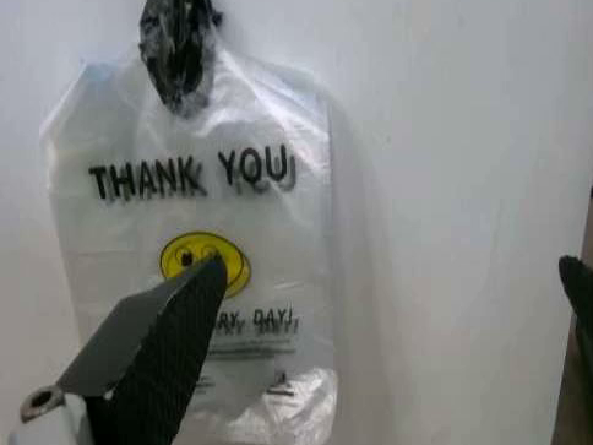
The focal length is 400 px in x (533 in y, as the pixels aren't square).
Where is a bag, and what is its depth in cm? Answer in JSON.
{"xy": [174, 174], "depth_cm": 46.6}
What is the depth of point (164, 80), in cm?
44.0
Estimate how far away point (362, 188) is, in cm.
50.5
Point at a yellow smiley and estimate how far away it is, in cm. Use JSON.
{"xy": [188, 248], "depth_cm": 48.4}
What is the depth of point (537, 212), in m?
0.514
